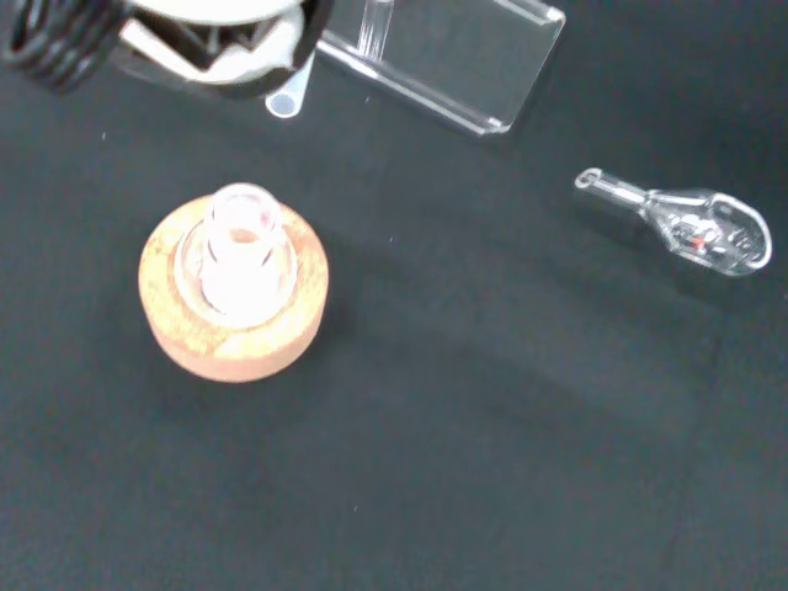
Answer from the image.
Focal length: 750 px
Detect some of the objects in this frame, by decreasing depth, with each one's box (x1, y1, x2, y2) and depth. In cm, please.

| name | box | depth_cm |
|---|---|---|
| clear acrylic stand | [318, 0, 566, 137] | 42.5 |
| round wooden stand | [139, 197, 329, 383] | 30.7 |

